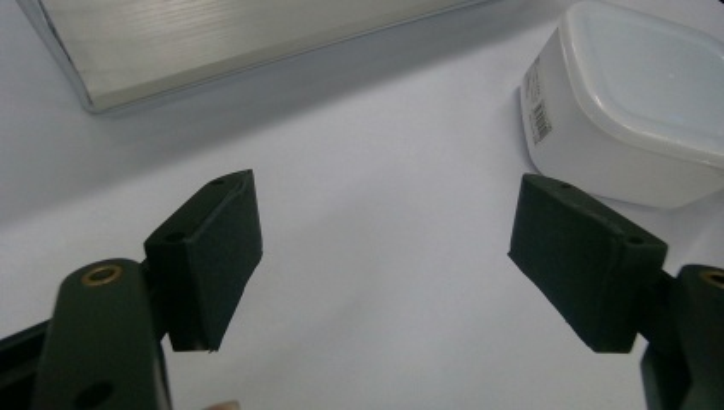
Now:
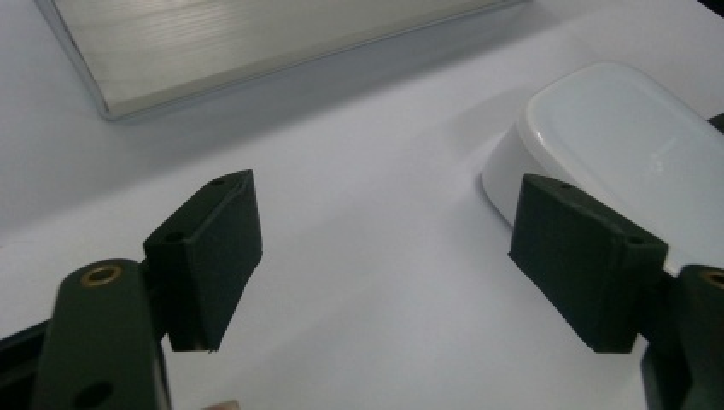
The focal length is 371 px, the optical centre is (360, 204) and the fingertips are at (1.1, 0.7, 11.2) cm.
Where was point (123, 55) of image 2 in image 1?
[108, 43]
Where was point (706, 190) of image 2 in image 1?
out of view
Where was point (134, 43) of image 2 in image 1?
[119, 30]
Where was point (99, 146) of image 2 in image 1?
[84, 141]
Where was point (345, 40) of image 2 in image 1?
[347, 29]
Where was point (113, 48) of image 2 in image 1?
[97, 36]
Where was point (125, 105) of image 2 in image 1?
[110, 97]
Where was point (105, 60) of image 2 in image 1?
[87, 49]
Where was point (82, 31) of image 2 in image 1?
[63, 17]
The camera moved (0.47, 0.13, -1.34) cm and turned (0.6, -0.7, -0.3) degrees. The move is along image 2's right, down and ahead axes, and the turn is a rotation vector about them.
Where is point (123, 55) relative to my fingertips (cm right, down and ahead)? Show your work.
Same point in image 1: (108, 43)
Lens distortion: small
Corrected for the turn = (108, 43) rotated by (-0.6, 0.7, 0.3) degrees = (116, 48)
Parallax in x = 116 - 123 = -7 px, too small to triangulate
Depth by eye: about 21.7 cm
Right of the camera: about -14.0 cm
Down from the camera: about -8.8 cm
Offset = (right, down, depth) - fingertips = (-14.0, -8.8, 21.7) - (1.1, 0.7, 11.2) = (-15.1, -9.5, 10.5) cm
Between the fingers? no
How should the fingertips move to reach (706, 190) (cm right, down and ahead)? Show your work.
Same point in image 1: out of view, so can't triangulate
Depth by eye: about 19.2 cm
Right of the camera: about 18.1 cm
Down from the camera: about -0.7 cm
Offset = (right, down, depth) - fingertips = (18.1, -0.7, 19.2) - (1.1, 0.7, 11.2) = (17.0, -1.4, 8.0) cm
Between the fingers? no
